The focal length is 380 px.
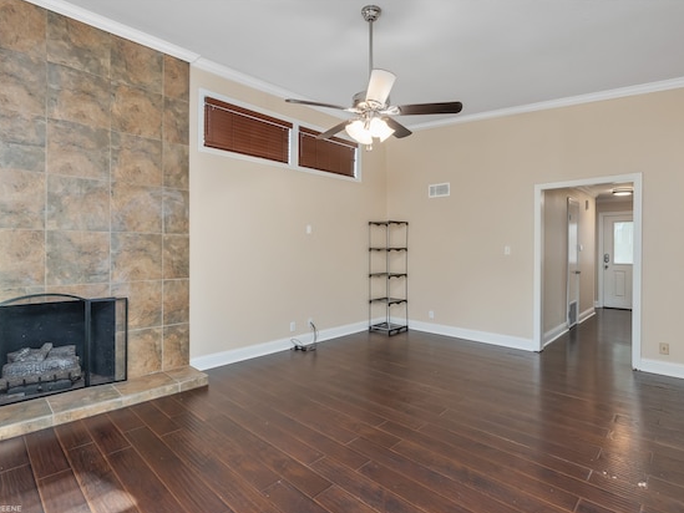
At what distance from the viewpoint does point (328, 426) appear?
9.24ft

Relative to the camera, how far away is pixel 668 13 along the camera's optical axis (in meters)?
2.97

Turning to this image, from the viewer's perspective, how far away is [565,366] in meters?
4.30

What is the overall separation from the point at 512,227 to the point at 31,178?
5.22 metres

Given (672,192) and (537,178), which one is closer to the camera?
(672,192)

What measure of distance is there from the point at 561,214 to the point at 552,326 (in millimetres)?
1698

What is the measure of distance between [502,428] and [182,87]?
166 inches

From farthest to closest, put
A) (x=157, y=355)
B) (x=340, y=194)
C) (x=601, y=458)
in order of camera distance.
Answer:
(x=340, y=194) > (x=157, y=355) > (x=601, y=458)

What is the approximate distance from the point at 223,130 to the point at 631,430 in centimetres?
454

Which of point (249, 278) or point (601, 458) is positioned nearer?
point (601, 458)

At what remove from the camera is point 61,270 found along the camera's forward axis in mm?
3046

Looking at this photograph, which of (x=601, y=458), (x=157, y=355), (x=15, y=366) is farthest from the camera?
(x=157, y=355)

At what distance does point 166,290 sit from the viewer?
366 centimetres

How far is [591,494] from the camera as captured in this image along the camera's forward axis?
6.80 ft

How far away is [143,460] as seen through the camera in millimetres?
2310

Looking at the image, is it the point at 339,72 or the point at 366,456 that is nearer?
the point at 366,456

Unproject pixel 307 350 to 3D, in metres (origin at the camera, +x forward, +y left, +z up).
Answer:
(4.78, 0.45, -1.20)

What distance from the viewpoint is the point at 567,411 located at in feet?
10.3

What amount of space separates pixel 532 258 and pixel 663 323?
1442 mm

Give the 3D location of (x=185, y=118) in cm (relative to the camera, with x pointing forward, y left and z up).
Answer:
(380, 160, 140)

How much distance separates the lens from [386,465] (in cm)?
233

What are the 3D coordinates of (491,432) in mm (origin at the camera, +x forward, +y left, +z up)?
(2765, -1078, -1277)

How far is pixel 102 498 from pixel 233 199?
9.79ft
